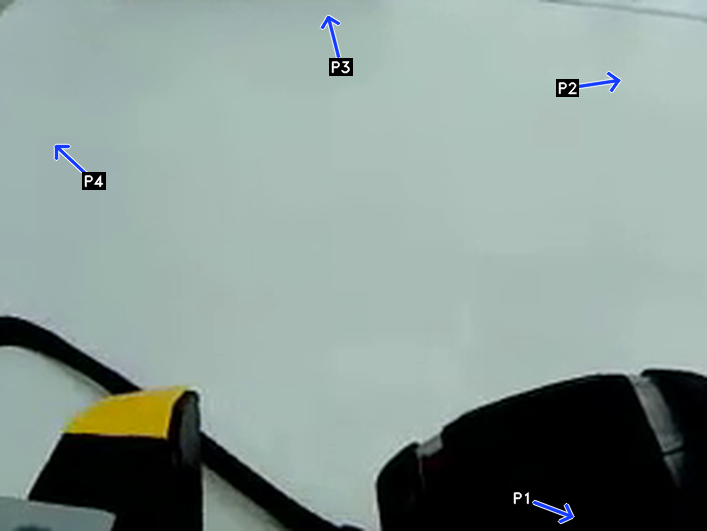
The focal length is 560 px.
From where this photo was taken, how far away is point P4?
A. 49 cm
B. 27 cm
B. 27 cm
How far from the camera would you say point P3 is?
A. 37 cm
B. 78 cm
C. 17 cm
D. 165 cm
A. 37 cm
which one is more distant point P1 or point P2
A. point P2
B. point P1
A. point P2
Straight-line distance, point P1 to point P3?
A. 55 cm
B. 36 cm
B. 36 cm
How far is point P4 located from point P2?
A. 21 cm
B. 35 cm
B. 35 cm
